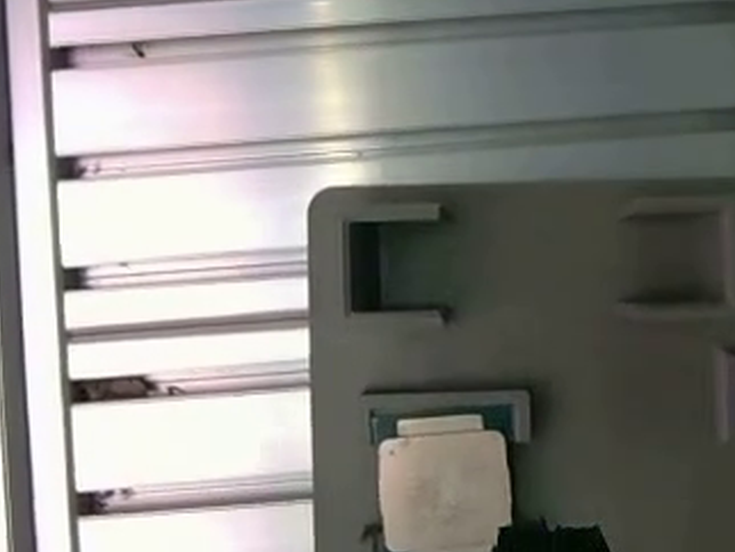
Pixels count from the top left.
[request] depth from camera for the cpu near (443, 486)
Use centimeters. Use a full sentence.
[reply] From the viewpoint of this photo, the cpu near (443, 486) is 30.2 cm away.
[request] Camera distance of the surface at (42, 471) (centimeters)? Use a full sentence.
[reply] In this image, the depth of the surface at (42, 471) is roughly 33.9 cm.
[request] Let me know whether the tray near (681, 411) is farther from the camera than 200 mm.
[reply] Yes
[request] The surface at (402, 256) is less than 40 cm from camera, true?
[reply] Yes
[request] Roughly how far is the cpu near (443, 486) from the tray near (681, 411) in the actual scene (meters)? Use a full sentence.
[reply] A string stretched from the cpu near (443, 486) to the tray near (681, 411) would measure 0.086 m.
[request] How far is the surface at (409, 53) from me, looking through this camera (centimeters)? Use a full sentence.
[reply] The camera sees the surface at (409, 53) at a depth of 32.1 cm.
